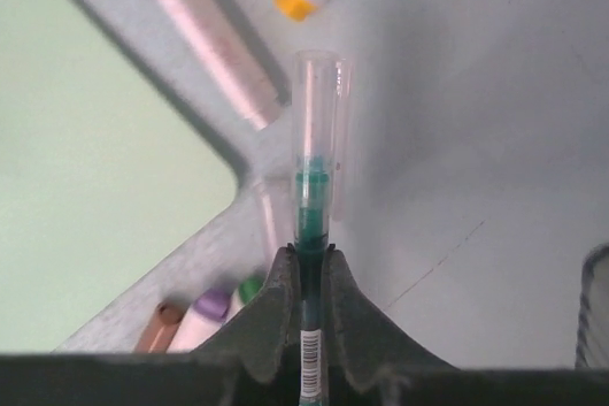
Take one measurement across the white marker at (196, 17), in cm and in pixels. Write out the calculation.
Physical span ≈ 1.2 cm
Edges: (179, 30), (216, 4)
Span in the image = √((216 − 179)² + (30 − 4)²) = 45 px
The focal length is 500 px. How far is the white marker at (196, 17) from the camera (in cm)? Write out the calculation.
Distance = focal length × physical span ÷ span in the image = 500 × 1.2 ÷ 45 = 13.3 cm
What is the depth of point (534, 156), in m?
0.16
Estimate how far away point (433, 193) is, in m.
0.16
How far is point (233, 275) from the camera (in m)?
0.18
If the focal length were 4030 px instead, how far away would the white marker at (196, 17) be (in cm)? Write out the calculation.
Distance = focal length × physical span ÷ span in the image = 4030 × 1.2 ÷ 45 = 107.5 cm
